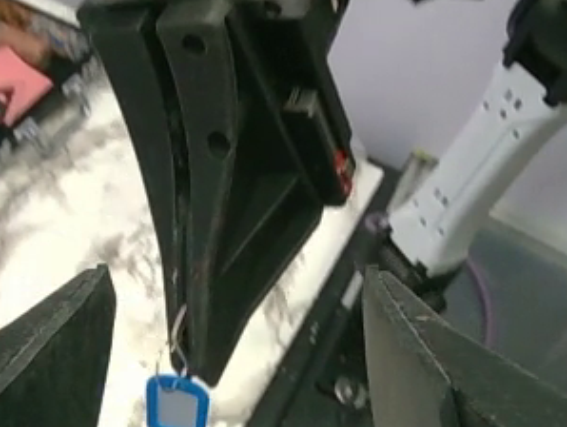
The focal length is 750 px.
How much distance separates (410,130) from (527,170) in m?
0.157

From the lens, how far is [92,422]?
13.2 cm

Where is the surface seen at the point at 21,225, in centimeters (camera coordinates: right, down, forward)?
(-26.7, 1.2, 75.4)

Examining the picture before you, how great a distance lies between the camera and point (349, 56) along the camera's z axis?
949 mm

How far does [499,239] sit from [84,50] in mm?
567

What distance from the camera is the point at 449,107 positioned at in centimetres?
94.0

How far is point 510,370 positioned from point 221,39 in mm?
148

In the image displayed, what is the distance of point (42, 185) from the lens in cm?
79.5

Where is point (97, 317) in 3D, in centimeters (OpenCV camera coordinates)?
(-3.4, 1.9, 13.5)

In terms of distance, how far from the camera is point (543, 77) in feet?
1.771

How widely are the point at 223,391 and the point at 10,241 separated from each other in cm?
26.0

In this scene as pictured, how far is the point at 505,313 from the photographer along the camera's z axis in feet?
2.819

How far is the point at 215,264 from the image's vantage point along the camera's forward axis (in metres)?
0.245

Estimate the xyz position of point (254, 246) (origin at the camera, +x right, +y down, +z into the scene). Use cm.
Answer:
(-1.1, 1.2, 26.7)

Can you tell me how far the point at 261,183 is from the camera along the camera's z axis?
0.265 meters

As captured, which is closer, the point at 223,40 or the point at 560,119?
the point at 223,40

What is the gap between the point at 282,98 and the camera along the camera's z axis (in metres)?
0.252

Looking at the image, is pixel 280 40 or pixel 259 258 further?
pixel 259 258

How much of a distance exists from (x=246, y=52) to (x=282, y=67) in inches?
0.95

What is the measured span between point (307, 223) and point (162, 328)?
469 millimetres

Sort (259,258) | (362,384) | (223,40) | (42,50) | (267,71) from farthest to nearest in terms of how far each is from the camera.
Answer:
(42,50) > (362,384) > (259,258) > (267,71) > (223,40)

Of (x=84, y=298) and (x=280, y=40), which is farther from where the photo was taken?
(x=280, y=40)

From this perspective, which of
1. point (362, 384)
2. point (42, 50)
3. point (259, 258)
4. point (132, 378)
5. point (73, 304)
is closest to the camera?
point (73, 304)
